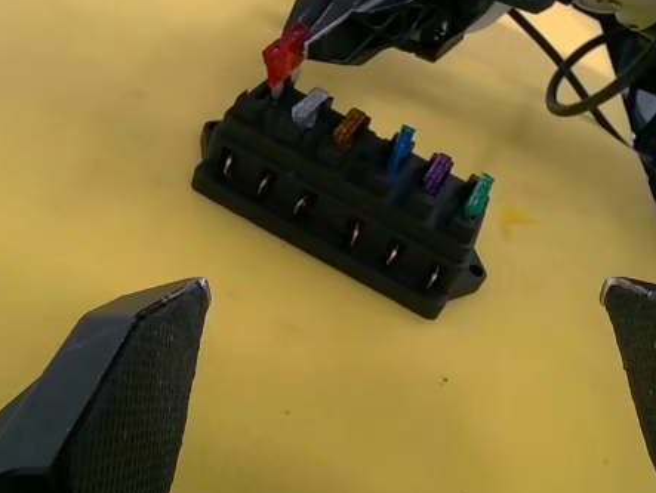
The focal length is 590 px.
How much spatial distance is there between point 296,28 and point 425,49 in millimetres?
80

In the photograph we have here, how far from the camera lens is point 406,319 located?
0.649 ft

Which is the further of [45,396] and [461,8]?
[461,8]

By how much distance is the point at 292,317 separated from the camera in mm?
184

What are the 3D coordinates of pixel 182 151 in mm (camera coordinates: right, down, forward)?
(-54, -36, 219)

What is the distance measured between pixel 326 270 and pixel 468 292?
0.053 m

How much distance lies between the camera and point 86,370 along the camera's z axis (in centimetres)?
6.6

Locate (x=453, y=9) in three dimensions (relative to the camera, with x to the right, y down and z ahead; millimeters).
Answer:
(50, -95, 230)

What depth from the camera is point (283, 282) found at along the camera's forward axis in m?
0.192

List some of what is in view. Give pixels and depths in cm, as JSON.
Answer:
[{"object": "red fuse", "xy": [280, 55], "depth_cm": 17.7}]

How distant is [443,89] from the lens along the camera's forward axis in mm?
317

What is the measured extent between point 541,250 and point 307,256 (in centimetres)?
10.7

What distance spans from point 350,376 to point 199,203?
3.16 inches

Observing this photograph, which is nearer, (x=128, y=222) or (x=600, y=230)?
(x=128, y=222)

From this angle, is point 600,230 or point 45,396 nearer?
point 45,396

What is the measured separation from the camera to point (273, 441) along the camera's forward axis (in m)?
0.151

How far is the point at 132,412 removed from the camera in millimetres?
71

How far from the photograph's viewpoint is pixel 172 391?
0.278ft
